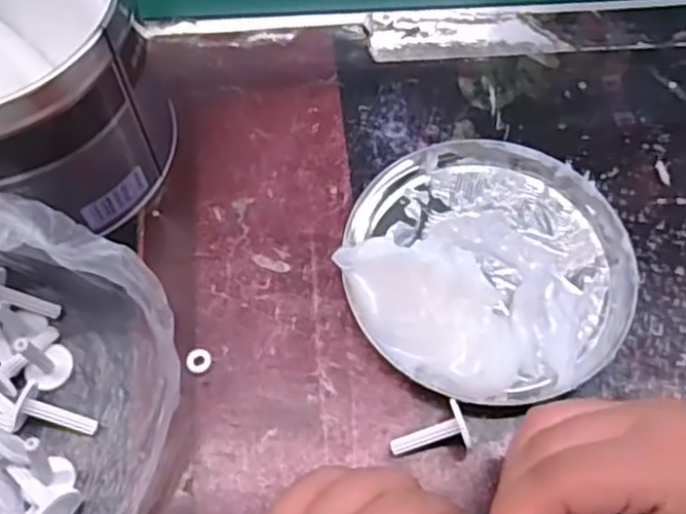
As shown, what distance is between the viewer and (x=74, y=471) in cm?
28.4

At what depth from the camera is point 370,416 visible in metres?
0.298

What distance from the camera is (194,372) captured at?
0.995 feet

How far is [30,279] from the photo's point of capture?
32.1 cm

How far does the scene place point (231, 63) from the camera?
0.382 metres

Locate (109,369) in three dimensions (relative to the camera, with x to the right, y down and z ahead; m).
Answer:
(-0.100, 0.048, 0.302)

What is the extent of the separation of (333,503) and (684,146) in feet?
0.839

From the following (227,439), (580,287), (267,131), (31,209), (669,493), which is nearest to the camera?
(669,493)

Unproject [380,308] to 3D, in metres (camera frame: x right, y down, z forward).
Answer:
(0.016, 0.022, 0.302)

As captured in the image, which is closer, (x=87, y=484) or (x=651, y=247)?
(x=87, y=484)

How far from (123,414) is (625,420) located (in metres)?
0.195

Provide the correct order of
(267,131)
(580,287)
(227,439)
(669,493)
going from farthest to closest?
(267,131)
(580,287)
(227,439)
(669,493)

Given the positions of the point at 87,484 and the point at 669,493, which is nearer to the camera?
the point at 669,493

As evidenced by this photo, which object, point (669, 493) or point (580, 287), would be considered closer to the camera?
point (669, 493)

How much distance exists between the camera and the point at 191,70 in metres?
0.376

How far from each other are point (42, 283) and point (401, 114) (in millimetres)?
194

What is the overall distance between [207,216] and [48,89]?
9.8cm

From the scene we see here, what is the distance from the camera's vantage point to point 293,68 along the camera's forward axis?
15.05 inches

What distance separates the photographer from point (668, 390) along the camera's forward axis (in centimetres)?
30.5

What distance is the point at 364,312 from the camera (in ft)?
0.999

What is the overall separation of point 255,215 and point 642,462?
20.1 centimetres

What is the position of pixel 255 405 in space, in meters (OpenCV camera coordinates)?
(-0.037, 0.063, 0.299)

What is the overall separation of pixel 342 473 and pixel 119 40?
18.4 centimetres
